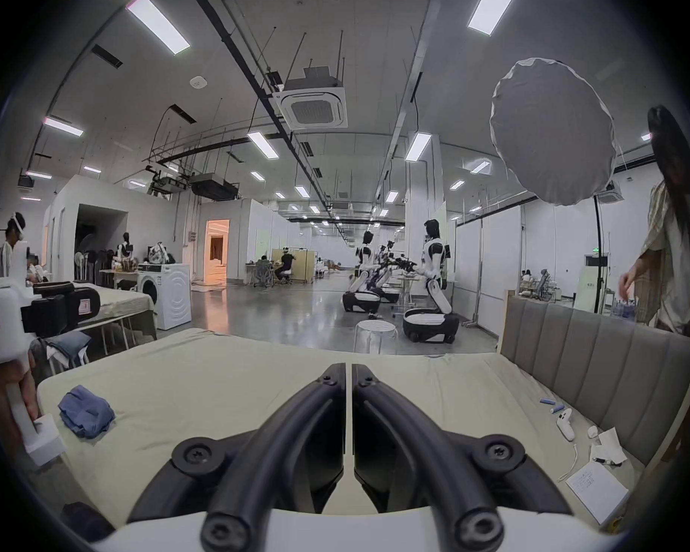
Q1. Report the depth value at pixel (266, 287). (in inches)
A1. ~270 inches

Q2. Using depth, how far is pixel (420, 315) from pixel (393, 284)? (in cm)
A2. ~311 centimetres

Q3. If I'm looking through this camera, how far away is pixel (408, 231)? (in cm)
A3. ~607 centimetres

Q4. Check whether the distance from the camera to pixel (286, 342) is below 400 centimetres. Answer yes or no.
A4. Yes

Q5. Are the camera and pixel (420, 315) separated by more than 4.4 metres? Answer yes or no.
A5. No

